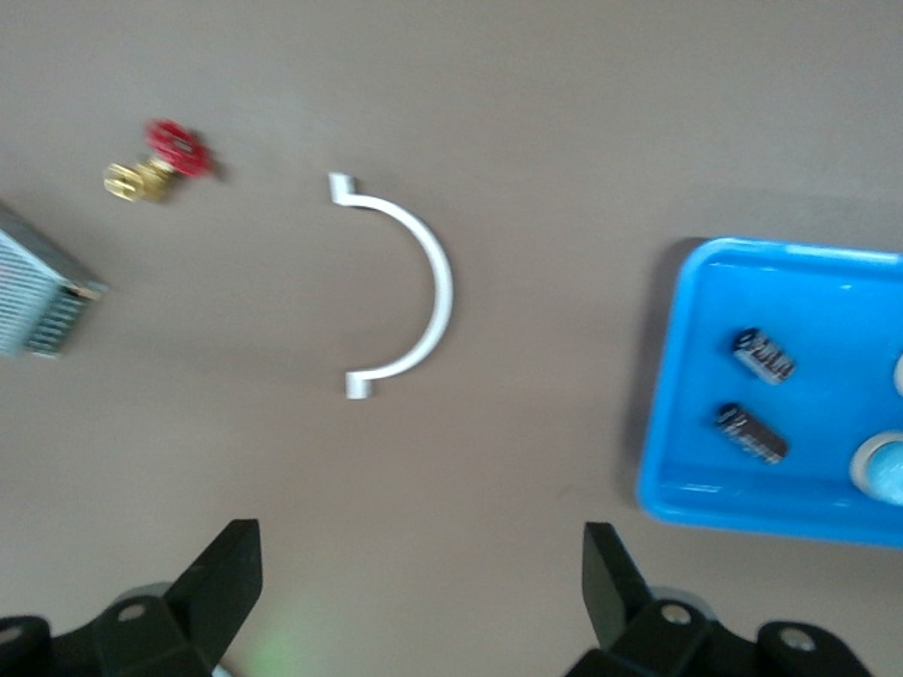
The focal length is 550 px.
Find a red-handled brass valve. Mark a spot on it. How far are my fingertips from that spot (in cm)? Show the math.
Where the fingertips would meet: at (421, 551), depth ≈ 16.4 cm
Red-handled brass valve: at (179, 154), depth ≈ 44.0 cm
Forward = object depth − fingertip depth = 44.0 − 16.4 = 27.6 cm
Right of the fingertips ≈ -21.3 cm
Down from the fingertips ≈ -21.6 cm
Distance = √(forward² + right² + down²) = √(27.6² + (-21.3)² + (-21.6)²) = 41.0 cm
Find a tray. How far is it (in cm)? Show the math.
Location: (828, 302)
Edge pixels: (768, 532), (799, 244)
Apparent span = √((799 − 768)² + (532 − 244)²) = 290 px
True span ≈ 26.4 cm
Depth = focal length × true span ÷ apparent span = 550 × 26.4 ÷ 290 = 50.1 cm
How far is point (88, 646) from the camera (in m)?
0.10
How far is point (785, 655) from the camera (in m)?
0.09
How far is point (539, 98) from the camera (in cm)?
45.6
